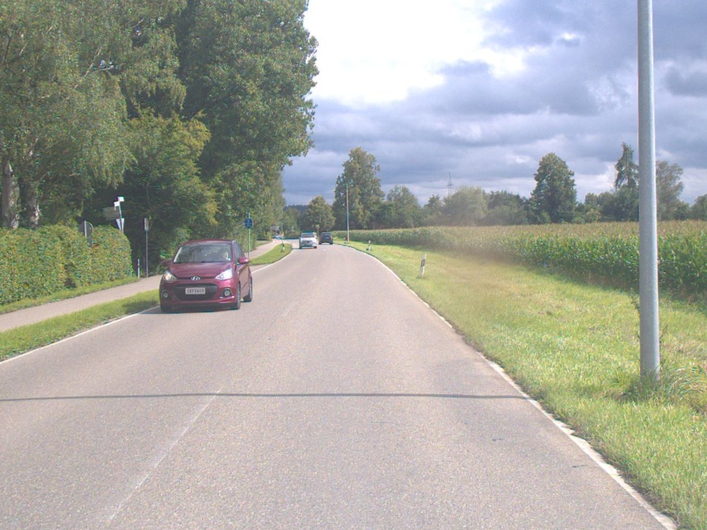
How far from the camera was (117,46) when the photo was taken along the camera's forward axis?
38.2 m

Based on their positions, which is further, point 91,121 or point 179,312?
point 91,121

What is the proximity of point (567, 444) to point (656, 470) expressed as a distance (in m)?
1.10

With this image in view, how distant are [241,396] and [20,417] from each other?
194cm

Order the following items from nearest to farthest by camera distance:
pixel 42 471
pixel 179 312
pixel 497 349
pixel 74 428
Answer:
pixel 42 471
pixel 74 428
pixel 497 349
pixel 179 312

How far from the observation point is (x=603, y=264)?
107 feet

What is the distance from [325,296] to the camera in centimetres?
2374

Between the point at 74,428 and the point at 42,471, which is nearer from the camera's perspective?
the point at 42,471

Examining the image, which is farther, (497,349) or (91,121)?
(91,121)

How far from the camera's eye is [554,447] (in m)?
6.79

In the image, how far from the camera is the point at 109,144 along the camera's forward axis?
110ft

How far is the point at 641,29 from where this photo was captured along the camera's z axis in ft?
28.9

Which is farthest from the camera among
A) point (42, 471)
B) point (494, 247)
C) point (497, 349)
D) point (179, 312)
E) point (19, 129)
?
point (494, 247)

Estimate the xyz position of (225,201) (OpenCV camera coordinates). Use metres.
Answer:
(-8.24, -3.92, 59.00)

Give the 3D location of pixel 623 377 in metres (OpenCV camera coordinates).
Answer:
(2.88, 1.15, 9.72)

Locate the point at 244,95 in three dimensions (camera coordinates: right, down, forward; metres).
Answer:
(-6.58, -9.78, 54.94)

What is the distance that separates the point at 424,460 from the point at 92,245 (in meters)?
31.9

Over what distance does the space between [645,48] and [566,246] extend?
99.5ft

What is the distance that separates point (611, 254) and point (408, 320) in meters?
16.1

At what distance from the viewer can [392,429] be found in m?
7.26

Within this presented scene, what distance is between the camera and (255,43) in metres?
56.5

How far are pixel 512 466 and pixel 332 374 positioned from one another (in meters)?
4.19

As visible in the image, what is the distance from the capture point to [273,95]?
58.4 meters
